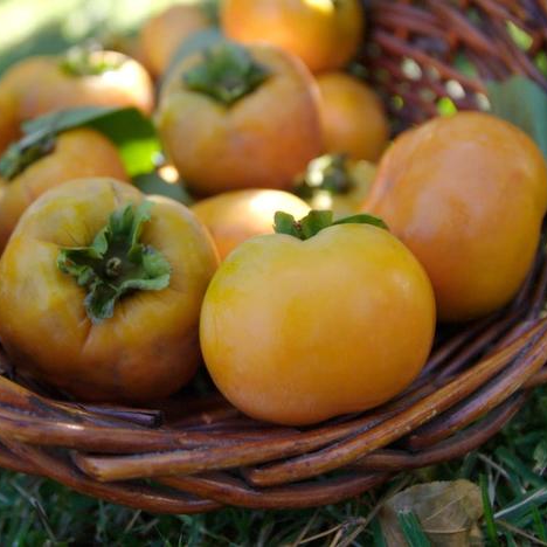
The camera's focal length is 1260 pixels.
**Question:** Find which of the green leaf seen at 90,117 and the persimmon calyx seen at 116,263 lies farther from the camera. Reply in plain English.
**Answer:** The green leaf is deeper.

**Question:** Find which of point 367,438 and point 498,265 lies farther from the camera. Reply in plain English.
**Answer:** Point 498,265 is deeper.

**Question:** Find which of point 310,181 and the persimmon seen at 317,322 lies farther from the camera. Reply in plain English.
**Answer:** Point 310,181 is deeper.

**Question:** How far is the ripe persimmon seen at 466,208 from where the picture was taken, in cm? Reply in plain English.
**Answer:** It's 43.2 cm away.

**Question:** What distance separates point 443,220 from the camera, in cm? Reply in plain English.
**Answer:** Looks like 43.4 cm.

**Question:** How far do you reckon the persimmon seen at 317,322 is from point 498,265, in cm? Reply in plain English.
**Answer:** About 8.9 cm, straight-line.

